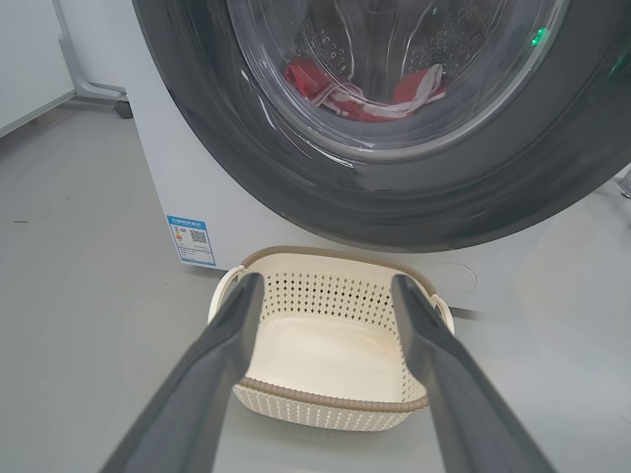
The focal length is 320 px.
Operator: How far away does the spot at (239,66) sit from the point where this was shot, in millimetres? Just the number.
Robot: 349
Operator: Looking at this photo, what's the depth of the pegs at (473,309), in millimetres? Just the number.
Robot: pegs not visible
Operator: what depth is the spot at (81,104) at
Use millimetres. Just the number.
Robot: 1099
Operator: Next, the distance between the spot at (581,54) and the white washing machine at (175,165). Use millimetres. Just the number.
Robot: 471
